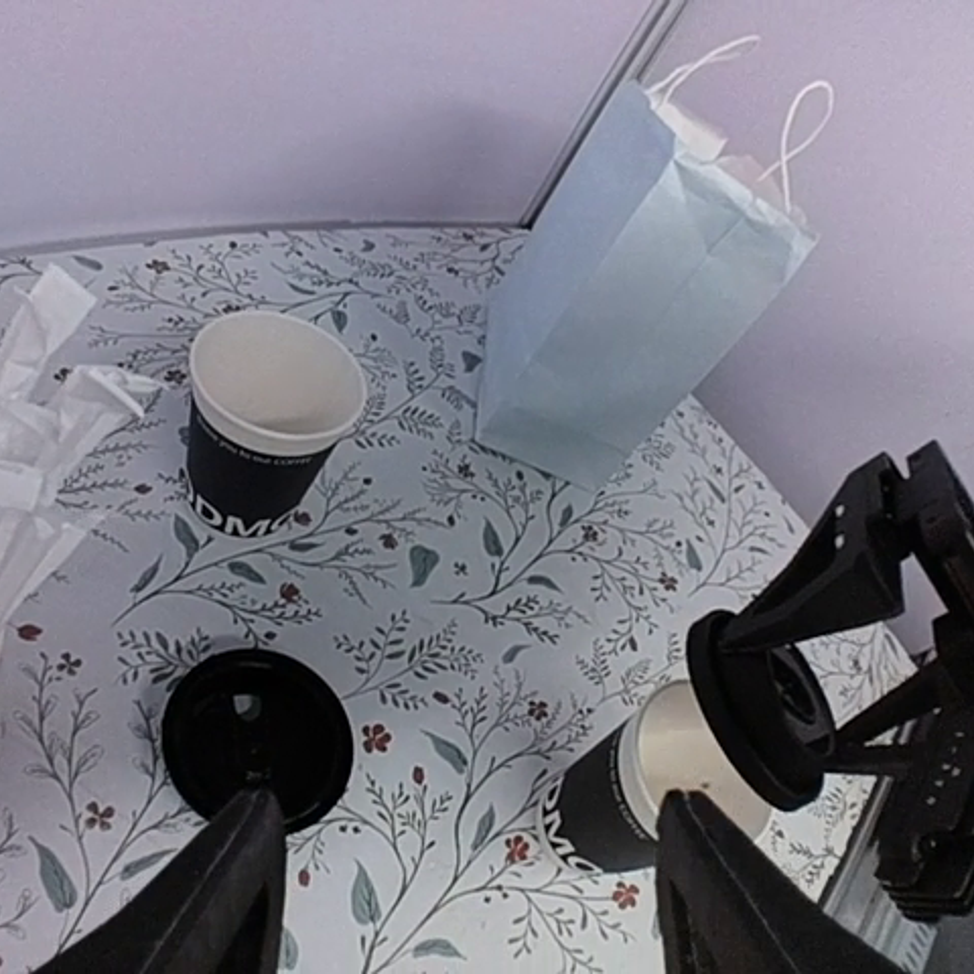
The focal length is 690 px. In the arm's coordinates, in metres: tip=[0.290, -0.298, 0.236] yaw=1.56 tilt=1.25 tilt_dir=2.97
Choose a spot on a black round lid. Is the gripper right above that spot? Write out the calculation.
Black round lid: pixel (252, 719)
Going straight down, the gripper lands at: (232, 930)
Offset right in the image ≈ -0.006 m (measured parallel to the ground, though from here the point appears right of the landing spot)
Offset up in the image ≈ 0.102 m
Image right, in the arm's axes = (cos(yaw), sin(yaw)) = (cos(1.56), sin(1.56)) = (0.011, 1.000)
Image up, in the arm's axes = (-sin(yaw), cos(yaw)) = (-1.000, 0.011)
Move = offset right * image right + offset up * image up = -0.006 * (0.011, 1.000) + 0.102 * (-1.000, 0.011) = (-0.102, -0.005) m
Goal = tip + move = (0.290, -0.298) + (-0.102, -0.005) = (0.188, -0.303) m
Length of the move = sqrt((-0.102)^2 + (-0.005)^2) = 0.102 m
Lined up (within 0.02 m)? 0.102 >= 0.02, so no
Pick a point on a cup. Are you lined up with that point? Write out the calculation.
Cup: pixel (279, 386)
Going straight down, the gripper lands at: (232, 930)
Offset right in the image ≈ -0.039 m (measured parallel to the ground, though from here the point appears right of the landing spot)
Offset up in the image ≈ 0.259 m
Image right, in the arm's axes = (cos(yaw), sin(yaw)) = (cos(1.56), sin(1.56)) = (0.011, 1.000)
Image up, in the arm's axes = (-sin(yaw), cos(yaw)) = (-1.000, 0.011)
Move = offset right * image right + offset up * image up = -0.039 * (0.011, 1.000) + 0.259 * (-1.000, 0.011) = (-0.259, -0.036) m
Goal = tip + move = (0.290, -0.298) + (-0.259, -0.036) = (0.031, -0.334) m
Length of the move = sqrt((-0.259)^2 + (-0.036)^2) = 0.261 m
Lined up (within 0.02 m)? 0.261 >= 0.02, so no
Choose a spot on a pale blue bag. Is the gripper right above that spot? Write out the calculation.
Pale blue bag: pixel (666, 242)
Going straight down, the gripper lands at: (232, 930)
Offset right in the image ≈ 0.141 m
Offset up in the image ≈ 0.349 m
Image right, in the arm's axes = (cos(yaw), sin(yaw)) = (cos(1.56), sin(1.56)) = (0.011, 1.000)
Image up, in the arm's axes = (-sin(yaw), cos(yaw)) = (-1.000, 0.011)
Move = offset right * image right + offset up * image up = 0.141 * (0.011, 1.000) + 0.349 * (-1.000, 0.011) = (-0.347, 0.145) m
Goal = tip + move = (0.290, -0.298) + (-0.347, 0.145) = (-0.057, -0.153) m
Length of the move = sqrt((-0.347)^2 + 0.145^2) = 0.376 m
Lined up (within 0.02 m)? 0.376 >= 0.02, so no
